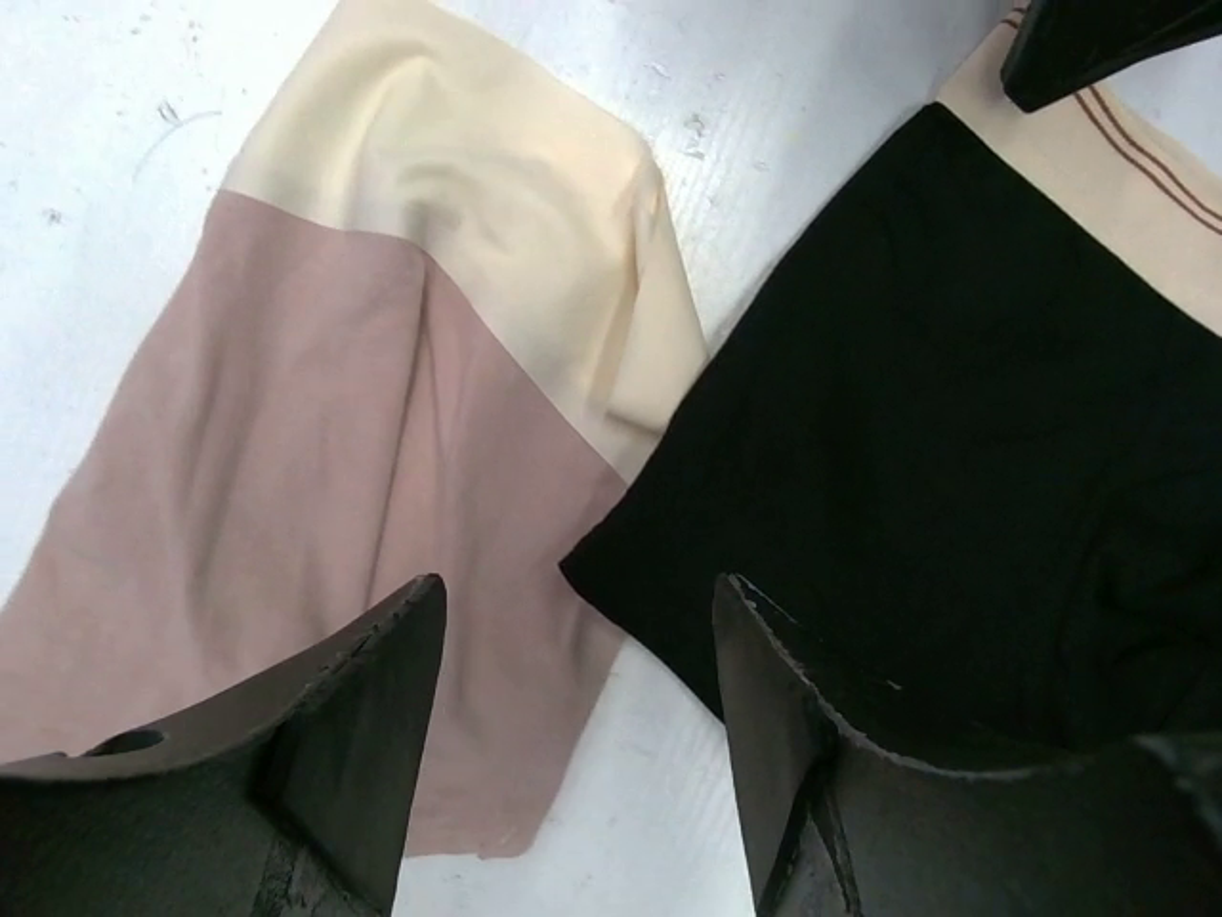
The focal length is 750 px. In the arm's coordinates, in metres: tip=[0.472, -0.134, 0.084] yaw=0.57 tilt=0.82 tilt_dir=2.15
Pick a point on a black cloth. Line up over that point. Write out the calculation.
Black cloth: pixel (948, 440)
Going straight down, the gripper lands at: (594, 547)
Offset right in the image ≈ 0.101 m
Offset up in the image ≈ 0.030 m
Image right, in the arm's axes = (cos(yaw), sin(yaw)) = (cos(0.57), sin(0.57)) = (0.842, 0.540)
Image up, in the arm's axes = (-sin(yaw), cos(yaw)) = (-0.540, 0.842)
Move = offset right × image right + offset up × image up = 0.101 × (0.842, 0.540) + 0.030 × (-0.540, 0.842) = (0.069, 0.080) m
Target = tip + move = (0.472, -0.134) + (0.069, 0.080) = (0.541, -0.054) m
Length of the move = √(0.069² + 0.080²) = 0.106 m
Already lined up (within 0.02 m)? 0.106 ≥ 0.02, so no
